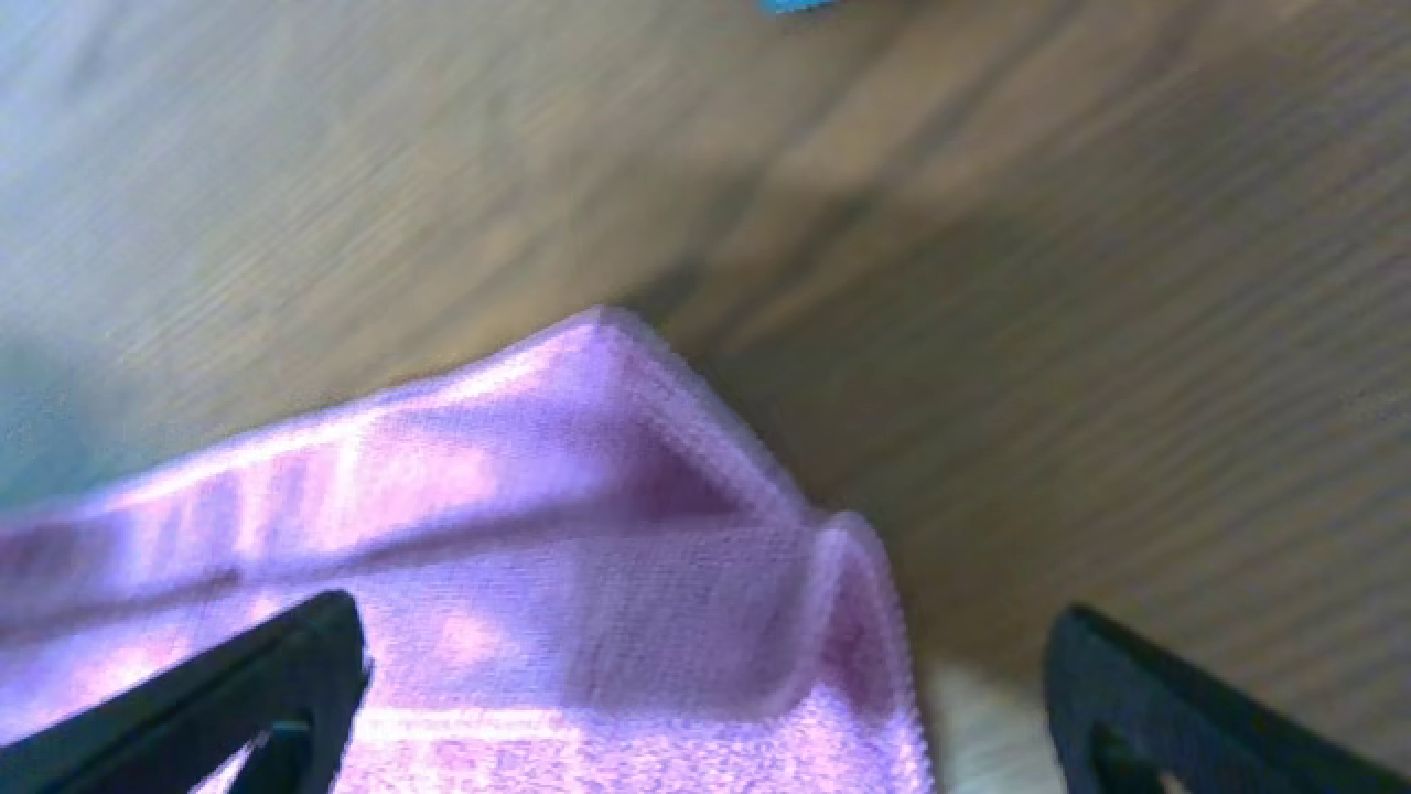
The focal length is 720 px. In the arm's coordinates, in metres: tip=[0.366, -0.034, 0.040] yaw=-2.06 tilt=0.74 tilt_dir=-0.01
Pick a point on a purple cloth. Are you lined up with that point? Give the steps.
Purple cloth: pixel (556, 653)
Spot straight below the gripper: (795, 624)
Gap right in the picture ≈ -0.052 m
Gap up in the picture ≈ -0.008 m
Picture right, in the arm's axes = (cos(yaw), sin(yaw)) = (cos(-2.06), sin(-2.06)) = (-0.470, -0.883)
Picture up, in the arm's axes = (-sin(yaw), cos(yaw)) = (0.883, -0.470)
Move = gap right × picture right + gap up × picture up = -0.052 × (-0.470, -0.883) + (-0.008) × (0.883, -0.470) = (0.017, 0.050) m
Target = tip + move = (0.366, -0.034) + (0.017, 0.050) = (0.383, 0.016) m
Length of the move = √(0.017² + 0.050²) = 0.053 m
Lined up (within 0.02 m)? 0.053 ≥ 0.02, so no
